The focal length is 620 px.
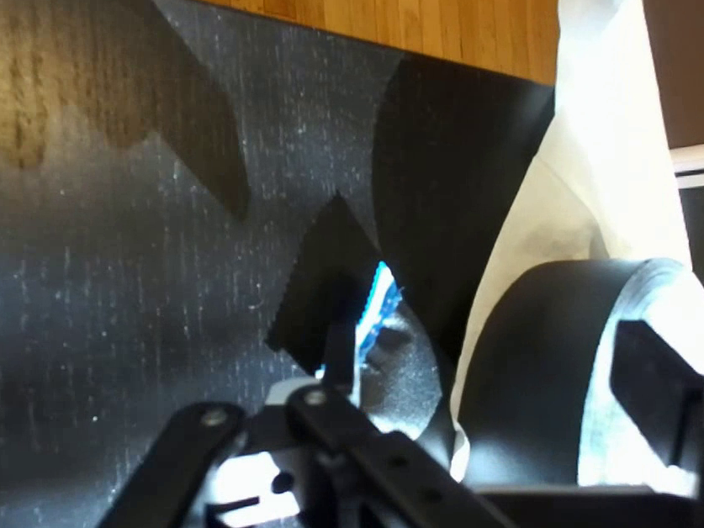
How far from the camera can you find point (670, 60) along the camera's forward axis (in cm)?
165.7

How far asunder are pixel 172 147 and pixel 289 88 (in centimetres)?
4.3

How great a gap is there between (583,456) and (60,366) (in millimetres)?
152

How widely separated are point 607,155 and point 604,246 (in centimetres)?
4.2

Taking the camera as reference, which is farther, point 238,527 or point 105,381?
point 105,381

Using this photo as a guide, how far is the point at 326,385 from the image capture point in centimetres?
12.5

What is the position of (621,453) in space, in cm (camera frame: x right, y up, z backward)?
(9.4, -6.6, -21.0)

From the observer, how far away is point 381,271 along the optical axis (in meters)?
0.197

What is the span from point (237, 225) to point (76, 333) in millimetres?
51

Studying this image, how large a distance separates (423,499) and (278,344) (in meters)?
0.108

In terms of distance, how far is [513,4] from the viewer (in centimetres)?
145.8

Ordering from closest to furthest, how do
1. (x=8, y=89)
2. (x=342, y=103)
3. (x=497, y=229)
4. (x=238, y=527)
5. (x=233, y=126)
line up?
(x=238, y=527), (x=8, y=89), (x=233, y=126), (x=342, y=103), (x=497, y=229)

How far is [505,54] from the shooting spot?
143.8 centimetres

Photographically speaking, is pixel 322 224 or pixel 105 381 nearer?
pixel 105 381

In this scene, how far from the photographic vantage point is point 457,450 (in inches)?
8.48

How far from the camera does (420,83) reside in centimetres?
22.6

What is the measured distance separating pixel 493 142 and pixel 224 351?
5.61 inches

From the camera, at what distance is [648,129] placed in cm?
29.9

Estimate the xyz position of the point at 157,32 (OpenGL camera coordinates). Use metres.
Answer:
(-0.051, 0.060, -0.165)

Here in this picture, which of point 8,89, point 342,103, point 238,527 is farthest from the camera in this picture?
point 342,103

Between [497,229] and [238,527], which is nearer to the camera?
[238,527]

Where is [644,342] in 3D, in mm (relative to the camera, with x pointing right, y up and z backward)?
(72, -19, -148)

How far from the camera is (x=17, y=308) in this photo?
0.471 feet
